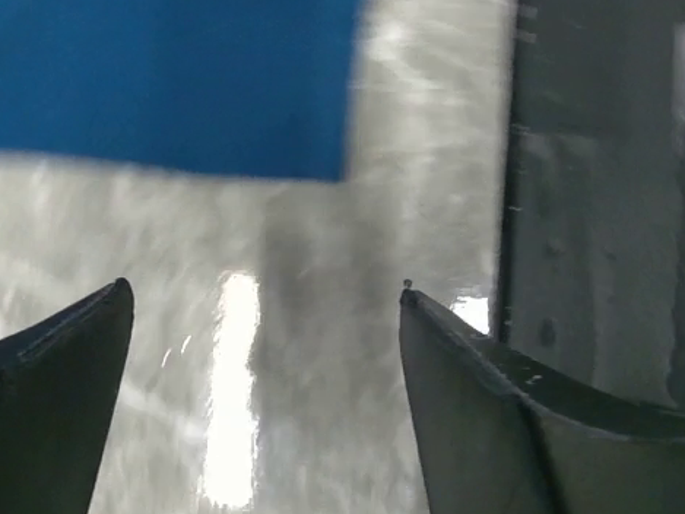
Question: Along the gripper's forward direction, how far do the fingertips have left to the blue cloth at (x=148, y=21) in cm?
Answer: 15.5

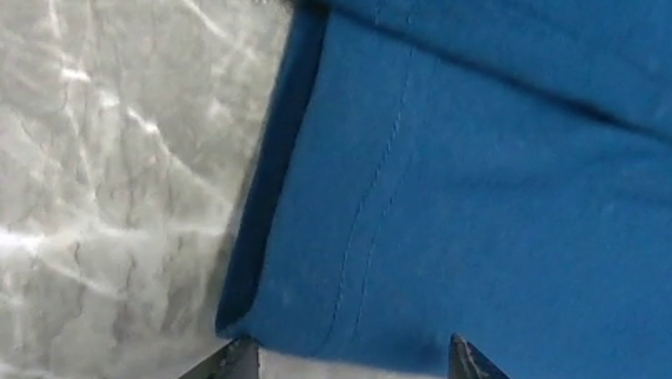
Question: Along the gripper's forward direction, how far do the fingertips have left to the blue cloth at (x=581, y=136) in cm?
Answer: 5.0

